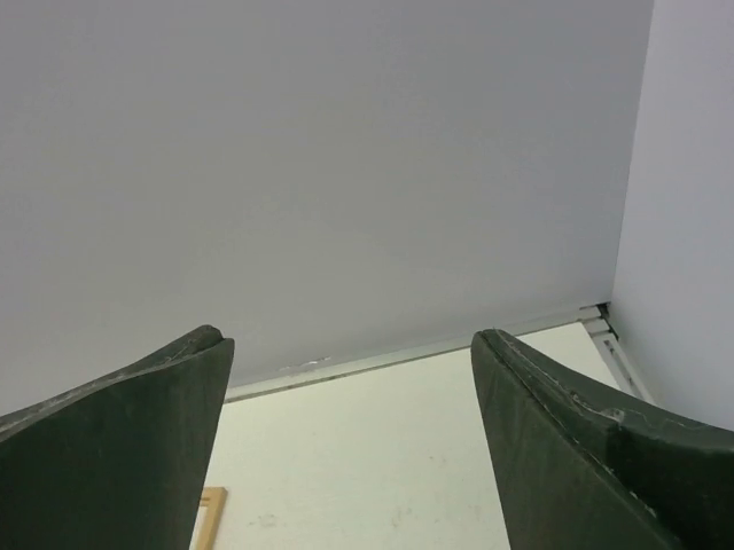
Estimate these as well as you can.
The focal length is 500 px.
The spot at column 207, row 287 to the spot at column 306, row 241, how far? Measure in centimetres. 16.1
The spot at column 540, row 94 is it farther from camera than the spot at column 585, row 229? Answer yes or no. no
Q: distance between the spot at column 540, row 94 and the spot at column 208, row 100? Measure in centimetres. 37.0
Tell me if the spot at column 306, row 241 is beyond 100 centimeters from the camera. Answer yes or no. no
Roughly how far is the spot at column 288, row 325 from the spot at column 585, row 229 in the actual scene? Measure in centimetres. 45.3
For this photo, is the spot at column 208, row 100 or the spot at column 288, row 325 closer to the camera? spot at column 208, row 100
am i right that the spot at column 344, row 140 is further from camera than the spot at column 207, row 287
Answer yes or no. no
